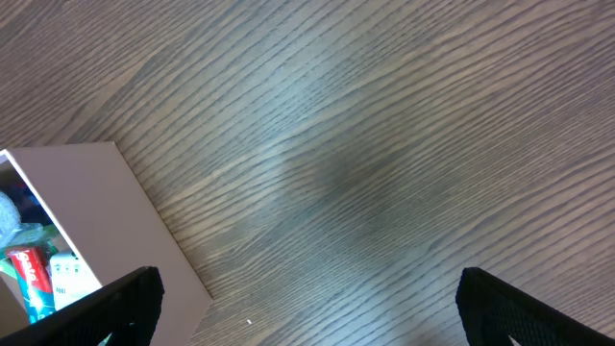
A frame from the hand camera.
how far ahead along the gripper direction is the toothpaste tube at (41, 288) 0.148 m
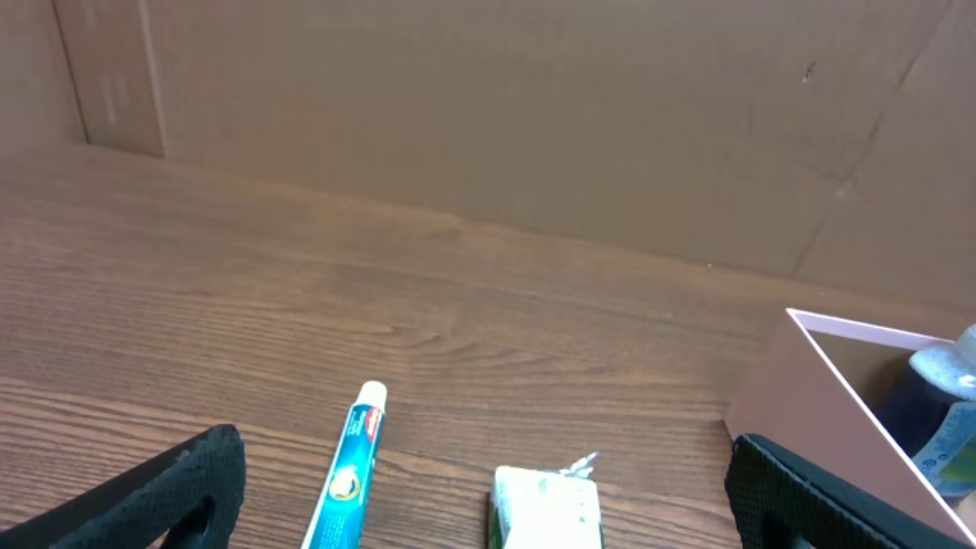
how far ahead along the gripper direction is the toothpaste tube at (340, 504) 0.099 m
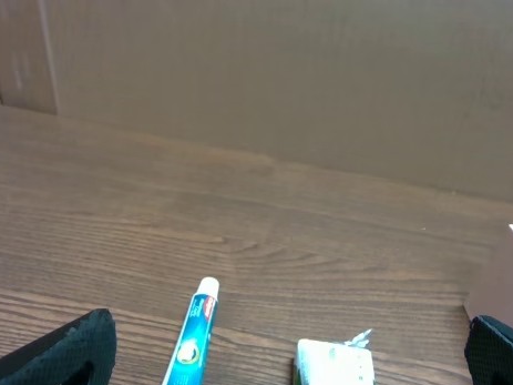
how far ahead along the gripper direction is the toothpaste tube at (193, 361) 0.103 m
